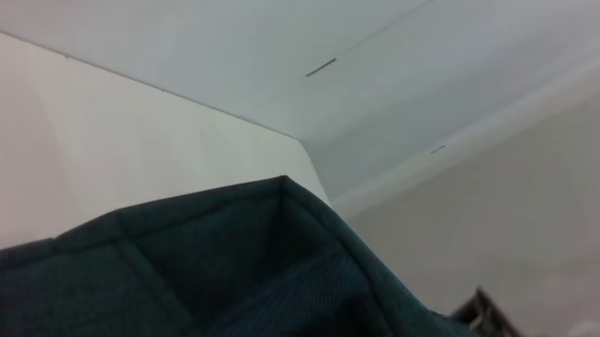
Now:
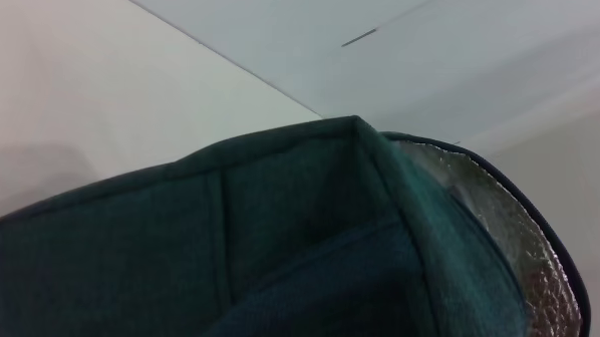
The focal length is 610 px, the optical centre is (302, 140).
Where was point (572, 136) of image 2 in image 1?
[553, 131]
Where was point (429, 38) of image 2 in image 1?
[389, 61]
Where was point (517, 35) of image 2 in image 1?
[475, 49]
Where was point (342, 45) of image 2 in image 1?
[304, 76]
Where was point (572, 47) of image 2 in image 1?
[534, 52]
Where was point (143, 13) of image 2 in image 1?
[103, 72]
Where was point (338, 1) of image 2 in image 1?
[291, 40]
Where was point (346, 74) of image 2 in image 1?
[314, 101]
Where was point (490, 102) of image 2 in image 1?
[463, 109]
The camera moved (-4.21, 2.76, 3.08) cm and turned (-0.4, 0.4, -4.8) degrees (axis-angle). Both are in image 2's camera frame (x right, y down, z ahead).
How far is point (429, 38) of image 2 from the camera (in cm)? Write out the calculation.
Same point in image 1: (389, 61)
Lens distortion: small
Corrected for the turn = (389, 61) rotated by (0.4, -0.4, 4.8) degrees = (391, 64)
Disparity in x = 391 − 429 = -38 px
Pixels from centre = 391 − 302 = 89 px
Depth = (focal length × move right − pixels from centre × move ahead) / disparity = (610 × (-4.21) − 89 × 3.08) / (-38) = (-2568.1 − 274.12) / (-38) = -2842.22 / (-38) = 74.8 cm
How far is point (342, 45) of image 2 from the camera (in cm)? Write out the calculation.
Same point in image 1: (304, 76)
Lens distortion: small
Corrected for the turn = (304, 76) rotated by (0.4, -0.4, 4.8) degrees = (305, 72)
Disparity in x = 305 − 342 = -37 px
Pixels from centre = 305 − 302 = 3 px
Depth = (focal length × move right − pixels from centre × move ahead) / disparity = (610 × (-4.21) − 3 × 3.08) / (-37) = (-2568.1 − 9.24) / (-37) = -2577.34 / (-37) = 69.7 cm
